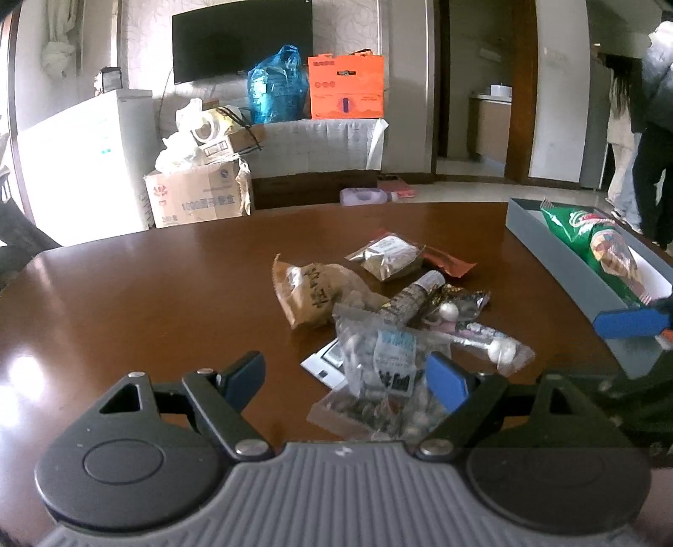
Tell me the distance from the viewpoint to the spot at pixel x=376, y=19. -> 1.68 m
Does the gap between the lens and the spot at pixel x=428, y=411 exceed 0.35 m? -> nope
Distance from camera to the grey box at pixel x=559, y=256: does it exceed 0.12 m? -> yep
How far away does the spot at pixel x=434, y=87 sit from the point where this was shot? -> 1.98 m
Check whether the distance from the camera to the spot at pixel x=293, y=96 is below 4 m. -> yep
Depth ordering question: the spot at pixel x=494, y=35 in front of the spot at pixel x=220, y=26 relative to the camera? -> nope
